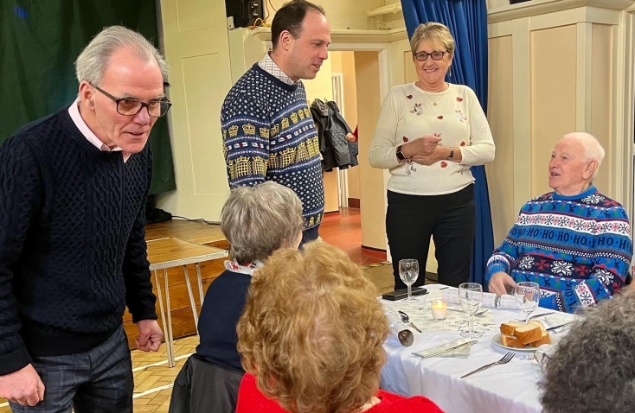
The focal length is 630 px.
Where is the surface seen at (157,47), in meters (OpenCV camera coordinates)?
(-1.37, -1.37, 5.37)

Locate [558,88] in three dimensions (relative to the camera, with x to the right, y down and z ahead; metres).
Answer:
(1.56, -0.76, 4.12)

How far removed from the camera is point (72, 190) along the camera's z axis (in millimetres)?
1493

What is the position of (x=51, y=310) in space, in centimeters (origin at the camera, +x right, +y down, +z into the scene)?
(-64, 25, 151)

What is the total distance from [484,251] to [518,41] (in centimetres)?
144

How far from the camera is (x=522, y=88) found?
14.1 ft

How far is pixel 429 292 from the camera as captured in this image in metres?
2.20

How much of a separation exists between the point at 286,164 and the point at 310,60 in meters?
0.40

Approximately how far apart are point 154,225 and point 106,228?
12.7 ft

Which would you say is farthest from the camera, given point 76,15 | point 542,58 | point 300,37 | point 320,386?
point 76,15

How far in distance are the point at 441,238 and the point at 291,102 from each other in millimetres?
1088

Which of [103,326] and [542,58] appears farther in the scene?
[542,58]

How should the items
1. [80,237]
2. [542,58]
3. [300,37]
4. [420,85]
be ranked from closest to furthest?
[80,237]
[300,37]
[420,85]
[542,58]

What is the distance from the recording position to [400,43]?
5177 mm

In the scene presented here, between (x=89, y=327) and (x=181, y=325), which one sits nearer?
(x=89, y=327)

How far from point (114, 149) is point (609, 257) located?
1.69 m

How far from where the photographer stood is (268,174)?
7.77 ft

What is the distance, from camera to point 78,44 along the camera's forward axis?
497 cm

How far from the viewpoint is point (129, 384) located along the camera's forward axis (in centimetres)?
176

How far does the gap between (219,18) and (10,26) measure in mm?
1571

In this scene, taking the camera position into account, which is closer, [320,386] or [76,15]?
[320,386]

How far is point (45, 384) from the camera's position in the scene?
1529 millimetres

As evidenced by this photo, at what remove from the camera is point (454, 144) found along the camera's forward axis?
3.03 metres
